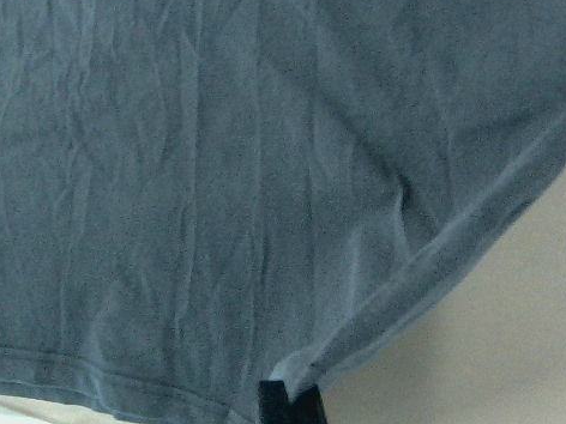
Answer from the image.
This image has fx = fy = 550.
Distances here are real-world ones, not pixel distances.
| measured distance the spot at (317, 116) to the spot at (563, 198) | 0.113 meters |
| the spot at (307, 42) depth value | 0.270 meters |
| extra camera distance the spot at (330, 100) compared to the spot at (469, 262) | 0.046 meters |
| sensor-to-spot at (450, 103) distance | 0.250 meters |
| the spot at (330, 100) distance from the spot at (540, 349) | 0.146 meters |
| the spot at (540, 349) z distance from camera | 0.250 meters |
